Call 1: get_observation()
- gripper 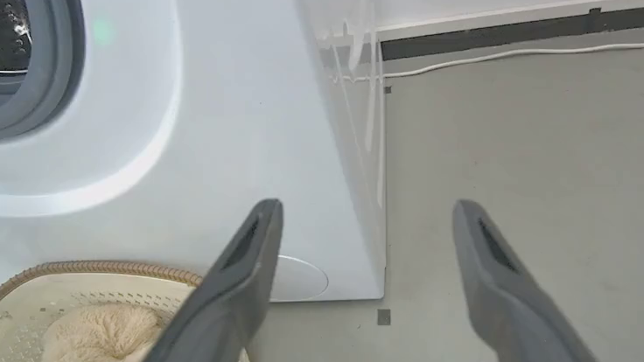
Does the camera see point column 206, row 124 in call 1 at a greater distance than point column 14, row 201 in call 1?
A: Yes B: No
B: No
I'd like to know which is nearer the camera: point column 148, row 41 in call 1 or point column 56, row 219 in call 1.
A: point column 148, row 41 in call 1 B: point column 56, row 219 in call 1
A: point column 148, row 41 in call 1
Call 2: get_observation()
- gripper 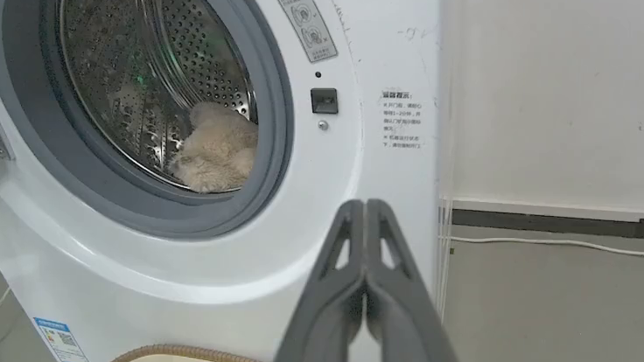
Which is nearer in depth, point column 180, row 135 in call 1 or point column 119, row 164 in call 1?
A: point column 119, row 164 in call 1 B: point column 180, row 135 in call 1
B: point column 180, row 135 in call 1
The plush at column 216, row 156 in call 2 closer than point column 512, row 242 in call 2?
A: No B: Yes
B: Yes
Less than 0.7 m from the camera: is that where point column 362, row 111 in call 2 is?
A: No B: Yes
B: Yes
